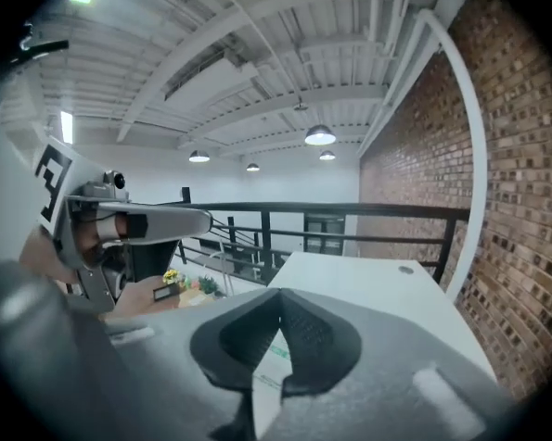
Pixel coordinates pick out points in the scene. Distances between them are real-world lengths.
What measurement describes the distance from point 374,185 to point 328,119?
2.219 m

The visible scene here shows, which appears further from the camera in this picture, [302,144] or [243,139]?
[302,144]

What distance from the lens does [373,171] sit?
10.605ft

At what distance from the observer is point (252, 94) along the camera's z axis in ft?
7.099

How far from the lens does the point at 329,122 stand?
11.308 feet

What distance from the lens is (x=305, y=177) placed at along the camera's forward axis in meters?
6.130

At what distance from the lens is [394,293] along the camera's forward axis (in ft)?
1.099

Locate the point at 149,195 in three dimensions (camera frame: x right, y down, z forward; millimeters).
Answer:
(-3702, -726, 3298)

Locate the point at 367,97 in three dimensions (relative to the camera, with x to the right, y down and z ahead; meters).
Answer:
(1.591, -2.148, 1.682)

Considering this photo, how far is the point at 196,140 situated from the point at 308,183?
471.2cm

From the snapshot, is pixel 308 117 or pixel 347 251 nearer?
pixel 308 117

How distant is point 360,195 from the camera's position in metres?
5.051

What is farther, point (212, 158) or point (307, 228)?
point (307, 228)

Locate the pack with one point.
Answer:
[267,374]

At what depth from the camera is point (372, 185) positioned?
3.328 metres

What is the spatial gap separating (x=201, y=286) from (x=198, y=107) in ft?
9.476

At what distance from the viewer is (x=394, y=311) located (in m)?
0.270

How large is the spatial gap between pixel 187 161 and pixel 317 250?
274.24 inches
